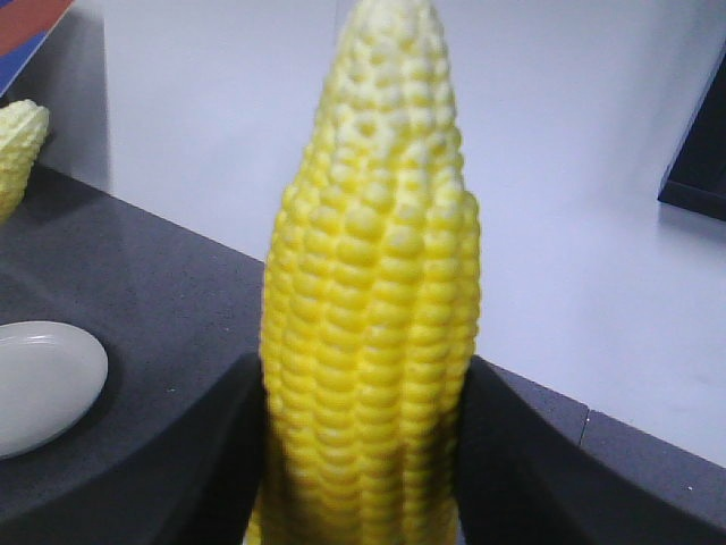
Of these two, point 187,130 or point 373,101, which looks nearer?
point 373,101

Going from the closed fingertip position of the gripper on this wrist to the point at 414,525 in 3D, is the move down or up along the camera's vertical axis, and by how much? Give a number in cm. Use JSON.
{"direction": "down", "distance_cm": 1.9}

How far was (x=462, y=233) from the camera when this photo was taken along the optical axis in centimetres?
9.3

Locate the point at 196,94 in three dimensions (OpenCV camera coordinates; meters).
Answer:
(-0.250, -0.229, 0.833)

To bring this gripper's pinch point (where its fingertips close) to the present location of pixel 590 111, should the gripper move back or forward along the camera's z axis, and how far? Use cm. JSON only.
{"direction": "forward", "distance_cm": 47.0}

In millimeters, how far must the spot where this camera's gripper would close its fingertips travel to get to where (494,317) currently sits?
646

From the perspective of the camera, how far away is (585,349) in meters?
0.698

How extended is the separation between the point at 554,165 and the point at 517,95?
0.086 m

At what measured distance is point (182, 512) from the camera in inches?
2.62

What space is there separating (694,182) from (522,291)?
24.8cm

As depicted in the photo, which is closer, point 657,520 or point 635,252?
point 657,520

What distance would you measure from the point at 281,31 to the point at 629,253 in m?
0.498

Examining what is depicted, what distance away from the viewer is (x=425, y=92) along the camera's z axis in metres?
0.088

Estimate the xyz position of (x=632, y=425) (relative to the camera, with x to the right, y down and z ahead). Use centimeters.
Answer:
(33.1, 21.9, 70.9)

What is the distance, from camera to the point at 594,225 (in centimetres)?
63.1

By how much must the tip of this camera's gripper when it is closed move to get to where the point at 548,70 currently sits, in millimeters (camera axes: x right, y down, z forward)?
(190, -217, 473)

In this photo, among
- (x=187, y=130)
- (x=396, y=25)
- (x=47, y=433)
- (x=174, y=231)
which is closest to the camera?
(x=396, y=25)

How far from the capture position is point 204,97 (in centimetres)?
82.8

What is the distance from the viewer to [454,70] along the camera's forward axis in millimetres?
636

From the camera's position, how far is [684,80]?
540 mm

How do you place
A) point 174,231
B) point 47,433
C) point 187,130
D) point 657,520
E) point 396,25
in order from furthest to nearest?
point 174,231, point 187,130, point 47,433, point 396,25, point 657,520

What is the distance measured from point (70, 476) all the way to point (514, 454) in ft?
2.008

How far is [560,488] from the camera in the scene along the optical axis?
2.83 inches

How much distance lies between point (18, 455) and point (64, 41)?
0.659m

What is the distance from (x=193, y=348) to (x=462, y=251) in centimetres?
69.5

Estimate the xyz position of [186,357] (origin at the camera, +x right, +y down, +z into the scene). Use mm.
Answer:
(-229, 136, 718)

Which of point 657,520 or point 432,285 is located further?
point 432,285
